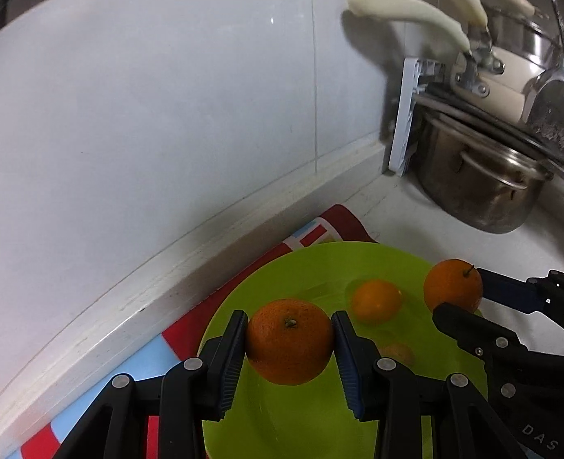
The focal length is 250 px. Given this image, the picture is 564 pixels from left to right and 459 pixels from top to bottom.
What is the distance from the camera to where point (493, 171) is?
0.606 feet

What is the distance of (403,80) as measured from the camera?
0.22 meters

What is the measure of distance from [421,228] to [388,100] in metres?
0.17

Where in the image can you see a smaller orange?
[375,300]

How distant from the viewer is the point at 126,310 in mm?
146

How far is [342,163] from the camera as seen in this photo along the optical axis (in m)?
0.26

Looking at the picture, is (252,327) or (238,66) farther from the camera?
(238,66)

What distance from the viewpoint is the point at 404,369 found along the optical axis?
6.5 centimetres

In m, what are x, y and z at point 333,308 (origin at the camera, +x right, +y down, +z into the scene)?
(0.039, 0.059, 0.179)

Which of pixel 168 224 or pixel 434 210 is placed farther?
pixel 434 210

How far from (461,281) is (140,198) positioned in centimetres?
19.4

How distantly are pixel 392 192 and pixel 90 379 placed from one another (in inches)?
14.71

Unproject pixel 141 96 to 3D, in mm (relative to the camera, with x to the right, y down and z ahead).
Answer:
(-75, -73, 106)

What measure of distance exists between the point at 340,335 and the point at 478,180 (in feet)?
0.78

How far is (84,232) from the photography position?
4.51 inches

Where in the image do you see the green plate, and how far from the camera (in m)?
(300, 445), 0.111 m

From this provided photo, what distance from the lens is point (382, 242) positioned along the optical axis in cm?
23.7

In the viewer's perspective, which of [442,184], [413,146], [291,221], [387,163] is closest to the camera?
[291,221]

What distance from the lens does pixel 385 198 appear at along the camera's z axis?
0.943ft
